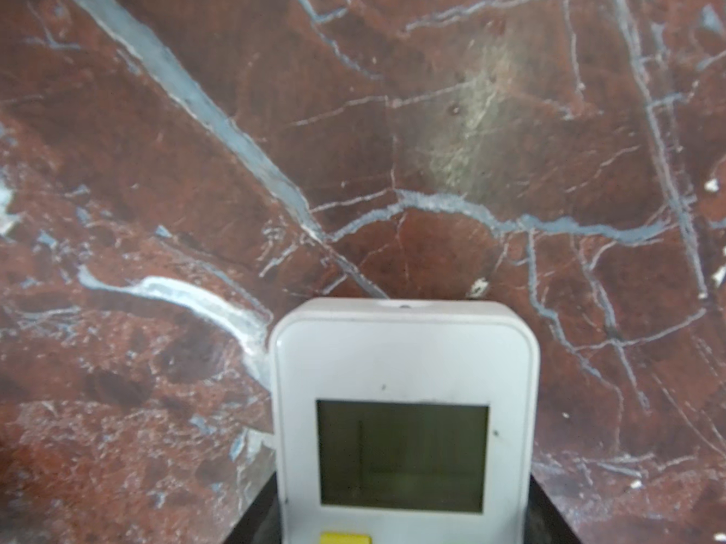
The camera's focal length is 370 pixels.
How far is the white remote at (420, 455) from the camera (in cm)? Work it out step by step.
Real size ≈ 5.4 cm
Endpoints: (276, 455), (531, 455)
Apparent size = 531 - 276 = 255 px
Distance = focal length × real size / apparent size = 370 × 5.4 / 255 = 7.8 cm
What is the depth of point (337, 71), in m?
0.08
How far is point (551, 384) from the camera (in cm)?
9.5
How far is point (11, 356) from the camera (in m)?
0.09
